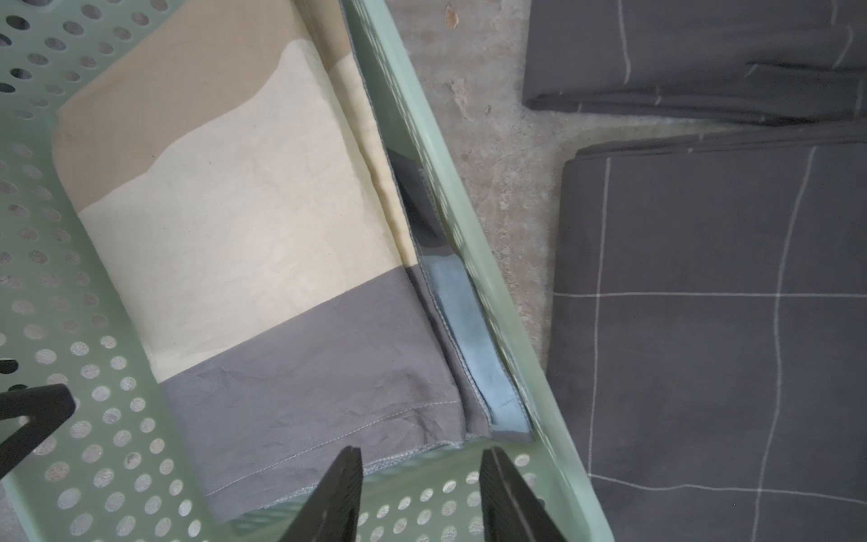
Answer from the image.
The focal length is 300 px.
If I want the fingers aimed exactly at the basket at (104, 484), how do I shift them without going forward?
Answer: Slide 18.2cm left and 8.5cm down.
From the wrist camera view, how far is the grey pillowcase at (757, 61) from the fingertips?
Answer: Close to 22.5cm.
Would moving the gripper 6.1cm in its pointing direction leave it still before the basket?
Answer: Nope.
